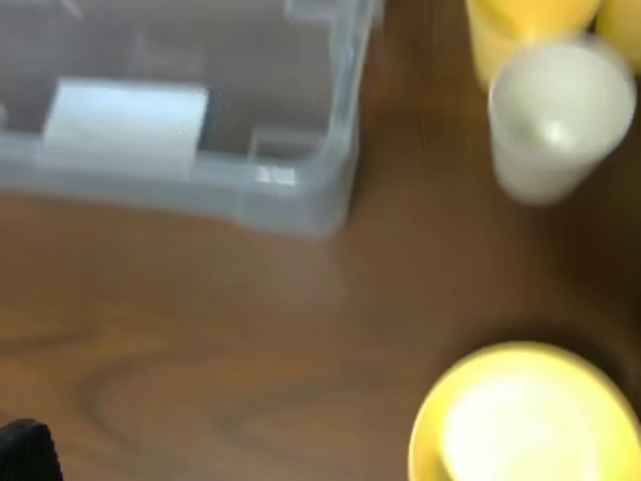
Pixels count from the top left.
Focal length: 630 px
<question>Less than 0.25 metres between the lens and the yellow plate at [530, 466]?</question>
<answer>No</answer>
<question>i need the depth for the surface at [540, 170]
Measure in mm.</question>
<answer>Estimated at 340 millimetres.</answer>
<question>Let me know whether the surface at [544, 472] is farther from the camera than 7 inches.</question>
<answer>Yes</answer>
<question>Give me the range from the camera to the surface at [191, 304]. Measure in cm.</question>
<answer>Looks like 42 centimetres.</answer>
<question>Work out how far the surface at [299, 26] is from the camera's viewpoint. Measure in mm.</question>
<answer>Maybe 462 millimetres.</answer>
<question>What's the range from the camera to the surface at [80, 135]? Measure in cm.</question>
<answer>The depth is 47 centimetres.</answer>
